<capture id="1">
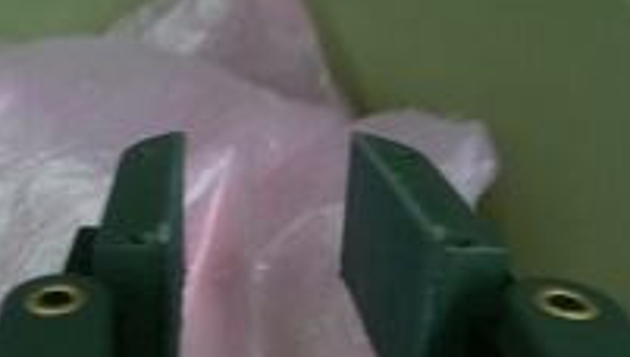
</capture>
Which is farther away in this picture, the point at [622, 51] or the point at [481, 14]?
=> point at [481, 14]
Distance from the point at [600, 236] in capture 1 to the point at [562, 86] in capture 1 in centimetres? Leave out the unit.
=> 4.4
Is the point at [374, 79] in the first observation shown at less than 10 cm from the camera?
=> No
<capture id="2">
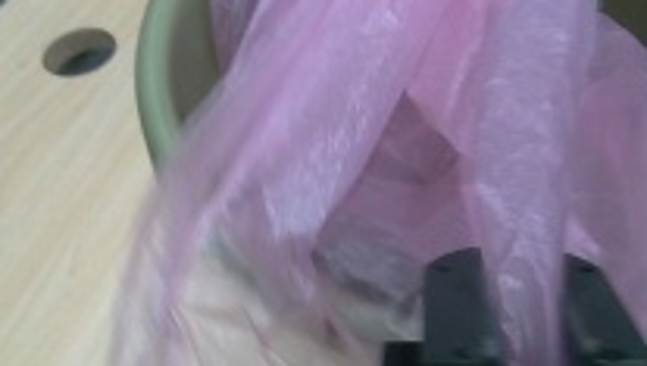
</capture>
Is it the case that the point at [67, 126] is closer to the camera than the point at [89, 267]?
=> No
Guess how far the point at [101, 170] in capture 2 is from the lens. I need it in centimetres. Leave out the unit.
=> 44.1
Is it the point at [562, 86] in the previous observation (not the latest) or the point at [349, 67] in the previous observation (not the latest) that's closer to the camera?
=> point at [562, 86] in the previous observation (not the latest)
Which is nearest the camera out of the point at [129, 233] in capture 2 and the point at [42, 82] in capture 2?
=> point at [129, 233] in capture 2
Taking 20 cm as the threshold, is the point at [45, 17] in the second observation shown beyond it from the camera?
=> Yes
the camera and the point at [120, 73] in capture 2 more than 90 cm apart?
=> No
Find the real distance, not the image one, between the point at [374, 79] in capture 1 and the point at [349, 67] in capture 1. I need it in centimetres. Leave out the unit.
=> 1.1
